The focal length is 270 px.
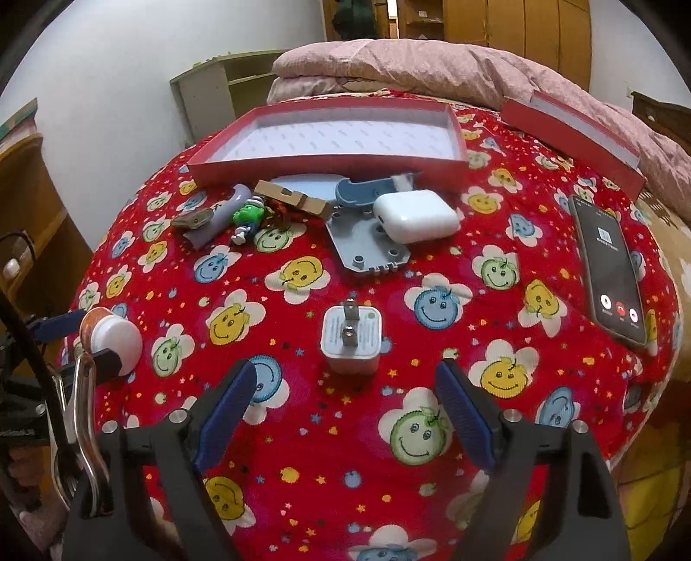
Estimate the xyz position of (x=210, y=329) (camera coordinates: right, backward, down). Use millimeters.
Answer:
(-86, -151, 25)

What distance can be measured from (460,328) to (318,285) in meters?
0.087

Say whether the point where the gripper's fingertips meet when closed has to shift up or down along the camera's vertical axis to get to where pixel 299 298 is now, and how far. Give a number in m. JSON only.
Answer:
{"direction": "up", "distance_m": 0.031}

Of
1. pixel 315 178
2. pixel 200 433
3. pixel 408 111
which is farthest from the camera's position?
pixel 408 111

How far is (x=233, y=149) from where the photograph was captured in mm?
296

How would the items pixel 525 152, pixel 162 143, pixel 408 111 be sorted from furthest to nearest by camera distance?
pixel 162 143 → pixel 408 111 → pixel 525 152

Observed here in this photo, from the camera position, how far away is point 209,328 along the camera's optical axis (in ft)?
0.498

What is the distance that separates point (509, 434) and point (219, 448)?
0.094 m

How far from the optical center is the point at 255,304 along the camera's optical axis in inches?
6.24

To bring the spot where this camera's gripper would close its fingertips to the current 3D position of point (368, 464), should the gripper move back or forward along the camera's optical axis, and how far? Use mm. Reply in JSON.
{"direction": "back", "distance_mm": 26}

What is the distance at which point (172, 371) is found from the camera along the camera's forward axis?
5.39 inches

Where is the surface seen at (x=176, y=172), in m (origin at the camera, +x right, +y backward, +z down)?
(-0.240, -0.295, -0.167)

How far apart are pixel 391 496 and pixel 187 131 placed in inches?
70.58

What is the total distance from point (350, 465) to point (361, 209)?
16.6 centimetres

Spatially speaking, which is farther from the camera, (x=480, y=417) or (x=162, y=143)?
(x=162, y=143)

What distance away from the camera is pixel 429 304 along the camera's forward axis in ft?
0.487

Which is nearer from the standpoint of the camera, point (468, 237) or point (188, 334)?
point (188, 334)

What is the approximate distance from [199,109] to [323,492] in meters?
1.688

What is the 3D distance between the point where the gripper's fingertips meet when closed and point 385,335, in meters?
0.027

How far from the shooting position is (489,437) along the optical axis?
0.062 metres

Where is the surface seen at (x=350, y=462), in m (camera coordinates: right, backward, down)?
(0.002, -0.105, 0.080)

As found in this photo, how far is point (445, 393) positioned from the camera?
3.95 inches

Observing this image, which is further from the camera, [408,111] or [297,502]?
[408,111]

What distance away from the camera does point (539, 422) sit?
0.314ft

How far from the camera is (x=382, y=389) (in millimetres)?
123

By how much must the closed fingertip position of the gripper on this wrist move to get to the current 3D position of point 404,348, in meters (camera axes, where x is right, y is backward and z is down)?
(0.030, -0.007, -0.006)

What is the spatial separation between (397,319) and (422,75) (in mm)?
765
